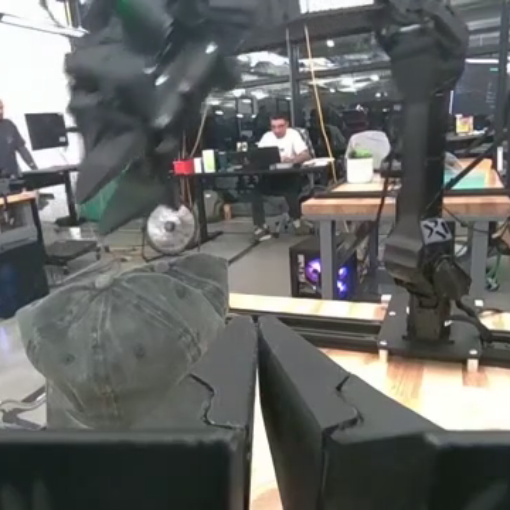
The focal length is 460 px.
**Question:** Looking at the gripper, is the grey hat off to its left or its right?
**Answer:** Pretty sure it's left.

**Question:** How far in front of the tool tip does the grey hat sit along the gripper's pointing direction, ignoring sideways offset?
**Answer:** Approximately 0.235 m.

